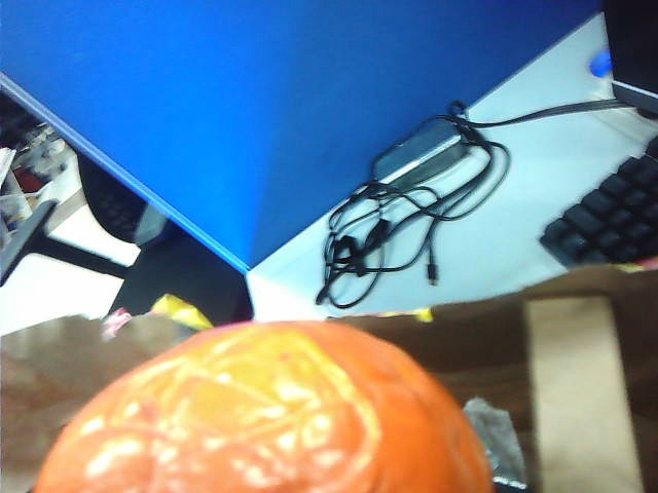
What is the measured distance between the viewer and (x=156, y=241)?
2.808 feet

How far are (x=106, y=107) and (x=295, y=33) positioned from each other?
0.204 metres

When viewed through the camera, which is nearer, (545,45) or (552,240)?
(552,240)

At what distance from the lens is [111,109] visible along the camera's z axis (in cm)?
47.3

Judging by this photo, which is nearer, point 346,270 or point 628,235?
point 628,235

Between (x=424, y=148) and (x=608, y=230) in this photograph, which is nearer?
(x=608, y=230)

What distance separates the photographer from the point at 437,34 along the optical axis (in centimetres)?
52.3

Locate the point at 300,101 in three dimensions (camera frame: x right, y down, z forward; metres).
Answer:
(-0.038, -0.162, 0.526)

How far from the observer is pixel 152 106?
48.2cm

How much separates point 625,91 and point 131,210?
122.0cm

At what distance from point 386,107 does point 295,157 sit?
0.409 feet

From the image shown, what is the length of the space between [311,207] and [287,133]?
11.8 centimetres

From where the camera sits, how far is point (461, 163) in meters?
0.557

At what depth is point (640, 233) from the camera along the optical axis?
367 mm

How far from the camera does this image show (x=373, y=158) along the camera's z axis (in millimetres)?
607

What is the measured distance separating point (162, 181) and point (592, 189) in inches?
17.44

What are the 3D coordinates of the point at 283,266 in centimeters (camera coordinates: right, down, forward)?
(-7.0, 2.9, 63.5)

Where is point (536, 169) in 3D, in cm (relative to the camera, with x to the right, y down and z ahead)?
(21.2, -7.9, 49.5)

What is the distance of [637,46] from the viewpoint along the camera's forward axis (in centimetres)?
29.0

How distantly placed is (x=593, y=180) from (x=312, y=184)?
1.041ft

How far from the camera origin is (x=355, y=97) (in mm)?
542
